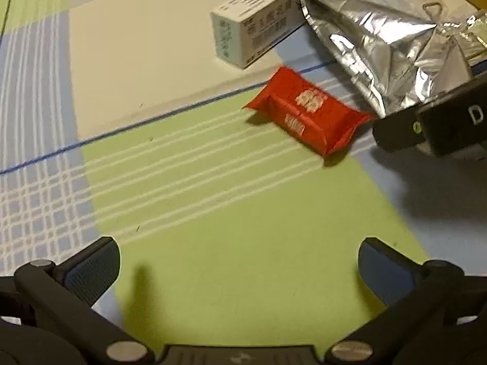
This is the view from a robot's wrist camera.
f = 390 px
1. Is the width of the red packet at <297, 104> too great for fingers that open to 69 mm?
no
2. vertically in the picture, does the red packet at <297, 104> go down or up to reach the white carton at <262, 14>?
up
